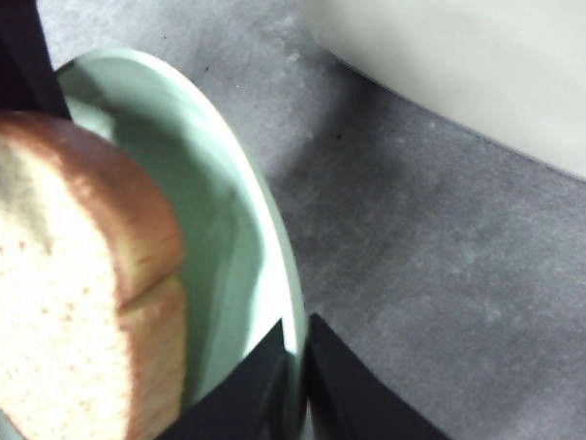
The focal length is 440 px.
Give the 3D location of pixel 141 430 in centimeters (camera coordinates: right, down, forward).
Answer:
(-4.1, 5.7, 11.8)

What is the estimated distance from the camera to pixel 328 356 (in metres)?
0.095

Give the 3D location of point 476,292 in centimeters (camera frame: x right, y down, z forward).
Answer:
(9.3, 3.7, 22.2)

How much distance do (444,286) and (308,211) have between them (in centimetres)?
9.5

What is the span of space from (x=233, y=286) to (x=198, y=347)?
1.06 inches

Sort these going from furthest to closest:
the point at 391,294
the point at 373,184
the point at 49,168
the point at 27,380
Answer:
the point at 373,184, the point at 391,294, the point at 27,380, the point at 49,168

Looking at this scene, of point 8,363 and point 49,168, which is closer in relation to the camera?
point 49,168

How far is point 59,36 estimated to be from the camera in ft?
1.602

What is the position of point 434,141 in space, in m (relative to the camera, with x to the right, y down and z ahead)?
(0.084, -0.047, 0.260)

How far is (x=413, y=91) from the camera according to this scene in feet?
0.799

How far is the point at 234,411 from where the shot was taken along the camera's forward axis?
0.075 metres

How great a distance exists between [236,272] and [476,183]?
0.550 feet

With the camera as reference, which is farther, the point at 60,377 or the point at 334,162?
the point at 334,162

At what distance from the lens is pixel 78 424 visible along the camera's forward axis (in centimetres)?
12.5

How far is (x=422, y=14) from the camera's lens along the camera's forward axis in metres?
0.176

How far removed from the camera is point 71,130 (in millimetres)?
117

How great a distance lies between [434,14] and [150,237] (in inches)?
5.47

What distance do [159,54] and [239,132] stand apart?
0.138 m

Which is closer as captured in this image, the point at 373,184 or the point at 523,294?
the point at 523,294

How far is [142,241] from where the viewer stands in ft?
0.351

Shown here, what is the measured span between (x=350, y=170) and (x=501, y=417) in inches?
6.17

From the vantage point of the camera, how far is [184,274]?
14.2 cm

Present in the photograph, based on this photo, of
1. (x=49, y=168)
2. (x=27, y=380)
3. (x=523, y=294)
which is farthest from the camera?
(x=523, y=294)
